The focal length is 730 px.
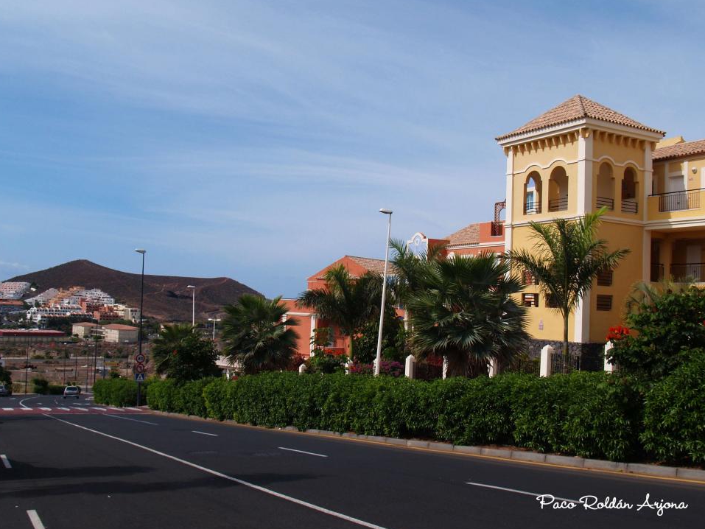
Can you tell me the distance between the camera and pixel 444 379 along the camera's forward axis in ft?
58.8

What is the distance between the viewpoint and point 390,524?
8236mm

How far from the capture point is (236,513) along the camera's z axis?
8932 millimetres

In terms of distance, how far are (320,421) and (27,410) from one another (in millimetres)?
32553

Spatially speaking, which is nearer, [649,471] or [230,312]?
[649,471]

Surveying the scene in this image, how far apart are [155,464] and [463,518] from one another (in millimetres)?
7248

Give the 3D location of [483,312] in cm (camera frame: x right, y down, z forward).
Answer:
(381, 140, 2113)

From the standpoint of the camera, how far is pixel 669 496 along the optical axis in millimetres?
9749

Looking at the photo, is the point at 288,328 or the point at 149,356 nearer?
the point at 288,328

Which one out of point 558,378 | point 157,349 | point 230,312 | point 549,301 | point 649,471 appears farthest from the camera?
point 157,349

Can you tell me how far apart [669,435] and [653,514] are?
4.30 meters

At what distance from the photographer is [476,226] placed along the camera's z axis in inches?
1633

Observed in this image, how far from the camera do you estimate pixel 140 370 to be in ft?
142

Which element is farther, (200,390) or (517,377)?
(200,390)

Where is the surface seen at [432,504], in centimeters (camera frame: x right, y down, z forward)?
(102, 309, 935)

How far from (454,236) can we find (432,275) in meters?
19.1

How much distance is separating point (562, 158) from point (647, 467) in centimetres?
1856

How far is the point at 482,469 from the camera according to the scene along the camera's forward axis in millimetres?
12850

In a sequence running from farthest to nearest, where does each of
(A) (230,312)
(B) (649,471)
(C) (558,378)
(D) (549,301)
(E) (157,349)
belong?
(E) (157,349)
(A) (230,312)
(D) (549,301)
(C) (558,378)
(B) (649,471)

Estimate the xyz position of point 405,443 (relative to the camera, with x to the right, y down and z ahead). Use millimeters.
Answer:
(1364, 4614, 18694)

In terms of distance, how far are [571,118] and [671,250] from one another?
24.2 feet

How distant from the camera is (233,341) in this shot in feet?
111

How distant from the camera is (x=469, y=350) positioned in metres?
20.7
